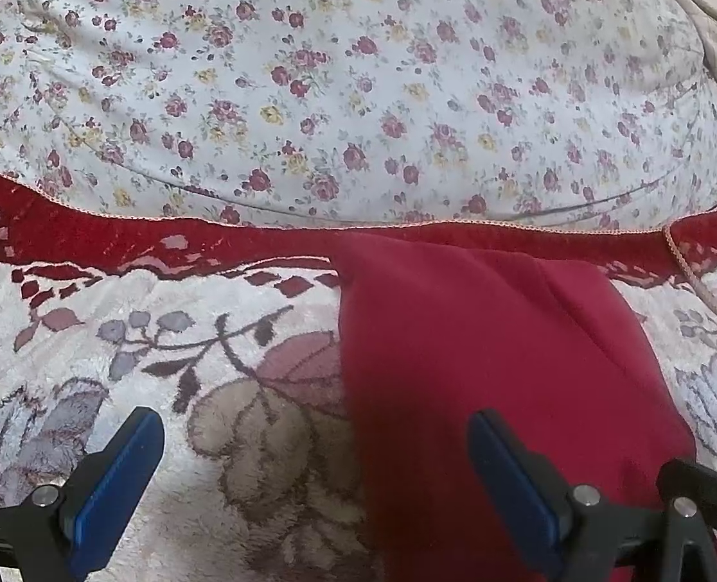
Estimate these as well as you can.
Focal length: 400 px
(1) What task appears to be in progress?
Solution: The gripper appears to be handling or preparing to handle a red cloth.
(2) What's the distance to the large floral cushion at [335, 63] from the camera position?
Solution: ~40.0 cm.
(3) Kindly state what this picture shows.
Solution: The picture shows a red cloth resting on a floral-patterned plush textile in front of a pale flowered fabric, with gripper fingers in the foreground.
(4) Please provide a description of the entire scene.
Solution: A plain red cloth lies on a plush, cream-coloured textile decorated with leaves and flowers and edged in red. Behind it is a pale fabric surface printed with small pink and yellow flowers. Dark gripper fingers with blue inner surfaces are visible at the lower edge of the view.
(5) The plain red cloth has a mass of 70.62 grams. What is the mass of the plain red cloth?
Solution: The mass of the plain red cloth is 70.62 grams.
(6) how far the point at [489, 384] from the large floral cushion at [335, 63]
Solution: ~39.5 cm.
